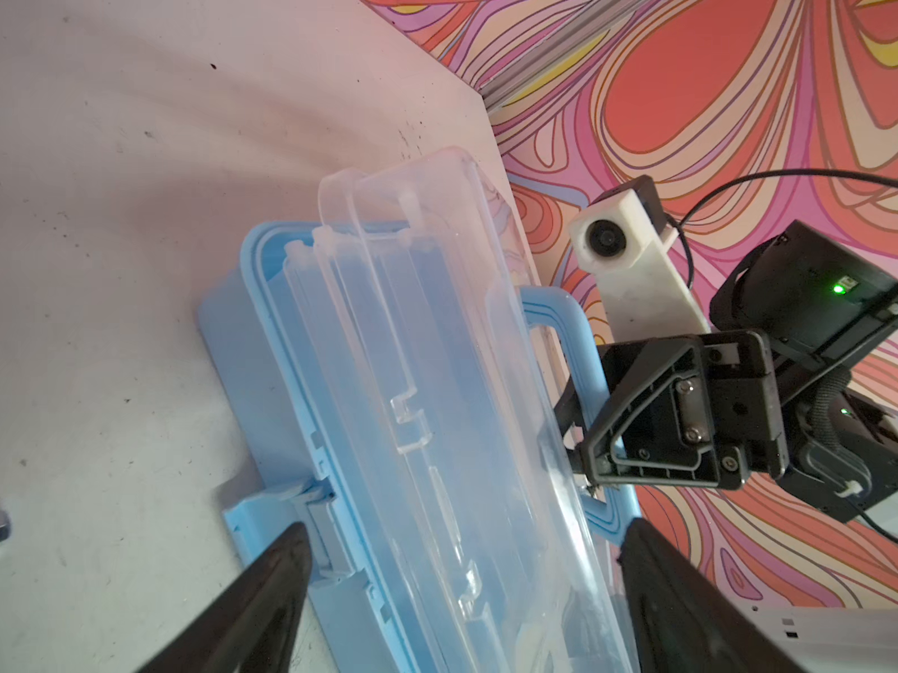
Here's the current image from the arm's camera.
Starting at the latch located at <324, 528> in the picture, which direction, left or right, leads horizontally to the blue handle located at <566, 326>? Right.
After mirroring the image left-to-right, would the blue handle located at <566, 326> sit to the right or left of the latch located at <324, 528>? Left.
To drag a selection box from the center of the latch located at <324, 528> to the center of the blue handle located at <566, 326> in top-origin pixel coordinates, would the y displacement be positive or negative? Negative.
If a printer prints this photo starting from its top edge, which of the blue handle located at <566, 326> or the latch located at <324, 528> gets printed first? The blue handle.
